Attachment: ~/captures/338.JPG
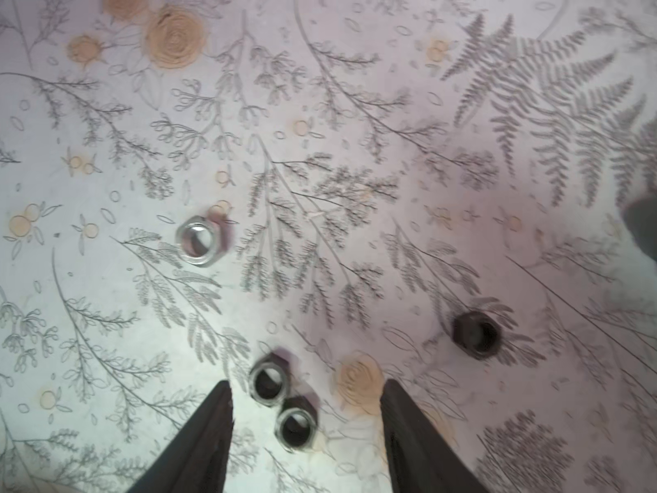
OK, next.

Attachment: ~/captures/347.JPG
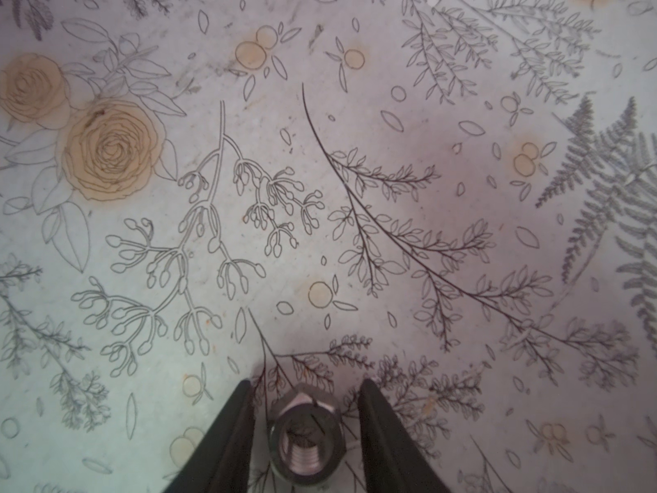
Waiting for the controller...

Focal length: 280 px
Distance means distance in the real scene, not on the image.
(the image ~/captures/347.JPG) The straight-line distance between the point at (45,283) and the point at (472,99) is eighteen centimetres.
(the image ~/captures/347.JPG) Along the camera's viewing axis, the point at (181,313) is ten centimetres out.
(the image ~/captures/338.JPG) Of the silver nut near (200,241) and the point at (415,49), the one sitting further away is the point at (415,49).
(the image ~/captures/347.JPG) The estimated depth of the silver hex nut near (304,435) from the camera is ten centimetres.
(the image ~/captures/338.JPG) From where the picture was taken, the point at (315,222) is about sixteen centimetres away.
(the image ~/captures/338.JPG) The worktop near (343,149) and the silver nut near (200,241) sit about ten centimetres from each other.
